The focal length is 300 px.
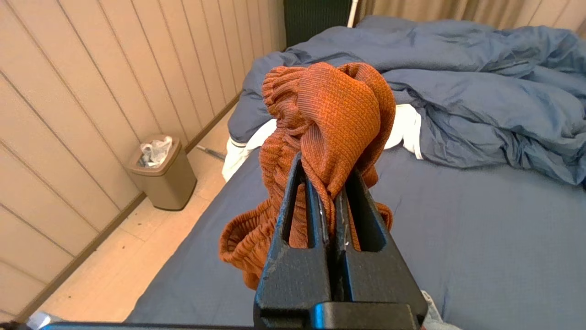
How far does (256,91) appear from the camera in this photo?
94.7 centimetres

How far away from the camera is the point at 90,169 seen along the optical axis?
1.190 meters

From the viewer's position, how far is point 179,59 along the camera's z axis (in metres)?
1.436

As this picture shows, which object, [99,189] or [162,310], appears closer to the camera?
[162,310]

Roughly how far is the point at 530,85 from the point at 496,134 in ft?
0.536

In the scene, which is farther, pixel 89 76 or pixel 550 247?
pixel 89 76

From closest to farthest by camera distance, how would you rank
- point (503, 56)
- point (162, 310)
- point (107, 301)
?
point (162, 310) → point (503, 56) → point (107, 301)

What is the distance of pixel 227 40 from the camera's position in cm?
171.0

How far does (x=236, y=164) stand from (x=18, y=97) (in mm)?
691

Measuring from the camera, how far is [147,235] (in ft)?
4.488

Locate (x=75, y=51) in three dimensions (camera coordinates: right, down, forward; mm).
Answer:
(-749, -386, 981)

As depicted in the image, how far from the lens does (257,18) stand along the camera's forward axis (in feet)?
6.276

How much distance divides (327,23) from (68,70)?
1.614 meters

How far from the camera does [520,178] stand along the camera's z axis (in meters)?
0.733

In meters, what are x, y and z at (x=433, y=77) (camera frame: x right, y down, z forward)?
(0.388, -0.245, 0.815)

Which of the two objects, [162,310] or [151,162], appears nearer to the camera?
[162,310]

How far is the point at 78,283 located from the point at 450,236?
1.440 meters

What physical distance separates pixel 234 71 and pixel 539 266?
173.4cm

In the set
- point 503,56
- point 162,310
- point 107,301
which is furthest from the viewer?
point 107,301

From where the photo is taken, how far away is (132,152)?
1350 mm

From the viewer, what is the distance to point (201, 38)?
1.523 m

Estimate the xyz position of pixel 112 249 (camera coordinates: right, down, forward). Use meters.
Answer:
(-0.838, 0.386, 1.326)

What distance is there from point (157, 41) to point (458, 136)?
1.254m
